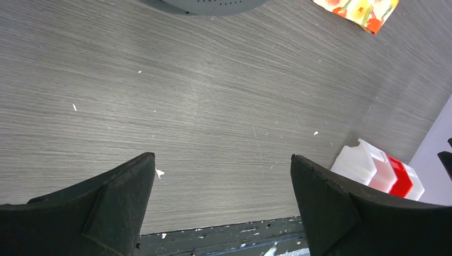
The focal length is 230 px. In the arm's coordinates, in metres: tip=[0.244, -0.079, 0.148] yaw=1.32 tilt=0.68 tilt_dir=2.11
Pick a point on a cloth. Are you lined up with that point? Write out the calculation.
Cloth: at (368, 13)
Going straight down, the gripper lands at: (163, 103)
Error right in the image ≈ 0.280 m
Error up in the image ≈ 0.095 m
Image right, in the arm's axes = (cos(yaw), sin(yaw)) = (cos(1.32), sin(1.32)) = (0.248, 0.969)
Image up, in the arm's axes = (-sin(yaw), cos(yaw)) = (-0.969, 0.248)
Move = error right × image right + error up × image up = 0.280 × (0.248, 0.969) + 0.095 × (-0.969, 0.248) = (-0.023, 0.295) m
New position = tip + move = (0.244, -0.079) + (-0.023, 0.295) = (0.221, 0.216) m
Length of the move = √((-0.023)² + 0.295²) = 0.296 m
Lined up (within 0.02 m)? 0.296 ≥ 0.02, so no
